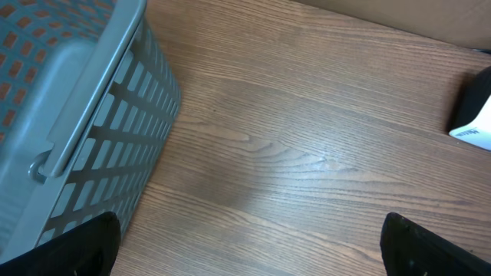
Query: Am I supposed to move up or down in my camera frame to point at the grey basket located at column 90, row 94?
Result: Up
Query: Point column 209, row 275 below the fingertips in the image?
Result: Yes
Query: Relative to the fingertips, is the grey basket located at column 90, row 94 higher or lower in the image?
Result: Higher
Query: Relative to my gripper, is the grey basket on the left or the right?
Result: Left
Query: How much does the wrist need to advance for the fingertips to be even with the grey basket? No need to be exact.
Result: 0.08m
